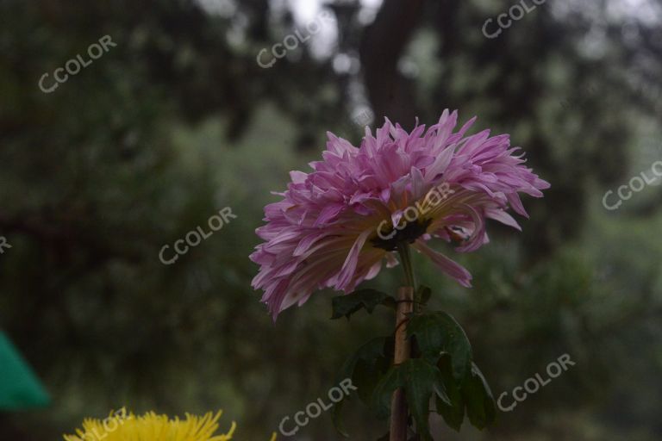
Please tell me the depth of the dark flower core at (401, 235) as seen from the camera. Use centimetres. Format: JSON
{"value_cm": 51.4}
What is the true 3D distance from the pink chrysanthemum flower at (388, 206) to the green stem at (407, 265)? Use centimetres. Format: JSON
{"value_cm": 3.4}
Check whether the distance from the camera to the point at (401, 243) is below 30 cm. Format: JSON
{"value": false}
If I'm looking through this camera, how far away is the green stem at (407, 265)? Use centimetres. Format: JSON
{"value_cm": 52.0}
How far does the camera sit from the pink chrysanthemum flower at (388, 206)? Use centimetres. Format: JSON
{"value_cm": 50.2}
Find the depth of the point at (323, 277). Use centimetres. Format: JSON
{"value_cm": 53.2}
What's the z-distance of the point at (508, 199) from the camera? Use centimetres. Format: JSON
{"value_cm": 51.8}
